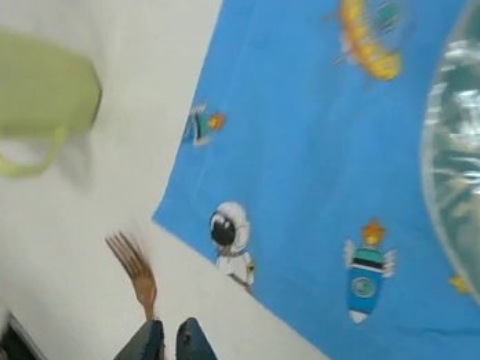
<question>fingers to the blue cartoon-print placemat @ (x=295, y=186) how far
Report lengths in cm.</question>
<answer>19.4 centimetres</answer>
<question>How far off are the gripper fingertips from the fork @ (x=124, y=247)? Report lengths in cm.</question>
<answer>28.8 centimetres</answer>
